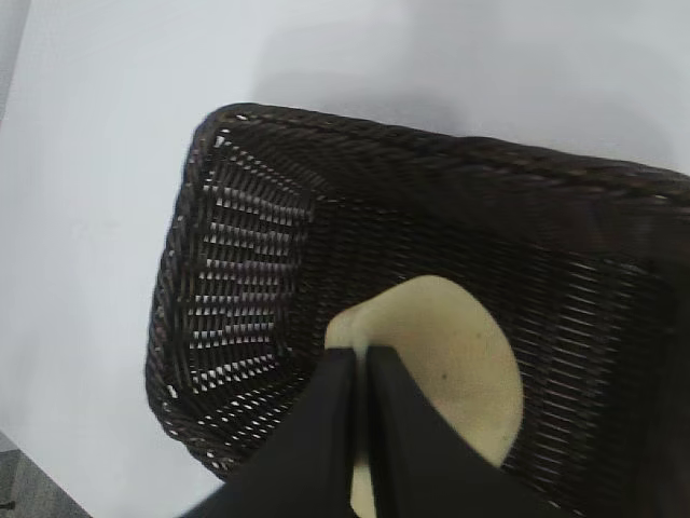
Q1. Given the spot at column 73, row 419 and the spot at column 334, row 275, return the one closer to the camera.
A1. The spot at column 334, row 275.

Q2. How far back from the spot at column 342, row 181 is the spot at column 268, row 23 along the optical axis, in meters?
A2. 0.101 meters.

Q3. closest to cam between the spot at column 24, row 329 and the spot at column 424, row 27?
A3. The spot at column 424, row 27.

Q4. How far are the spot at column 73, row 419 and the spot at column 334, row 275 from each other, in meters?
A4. 0.284 meters.

